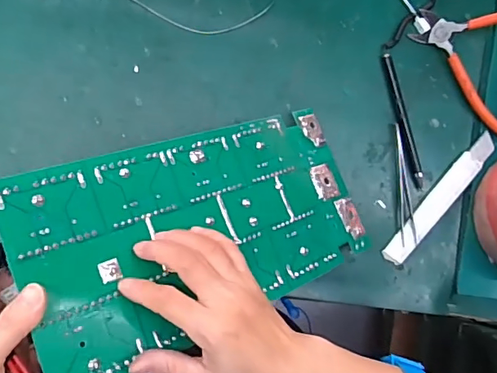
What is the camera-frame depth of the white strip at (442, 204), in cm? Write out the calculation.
Opposite edges: (491, 138), (388, 261)
True span parallel to the image plane ~ 15.5 cm
Span in pixels = sqrt((491 - 388)**2 + (261 - 138)**2) = 160 px
Focal length ~ 480 px
Depth = focal length * true span / span in pixels = 480 * 15.5 / 160 = 46.5 cm
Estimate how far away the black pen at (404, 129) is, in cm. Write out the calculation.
Opposite edges: (384, 52), (420, 189)
True span parallel to the image plane ~ 13.8 cm
Span in pixels = sqrt((420 - 384)**2 + (189 - 52)**2) = 142 px
Depth = focal length * true span / span in pixels = 480 * 13.8 / 142 = 46.6 cm
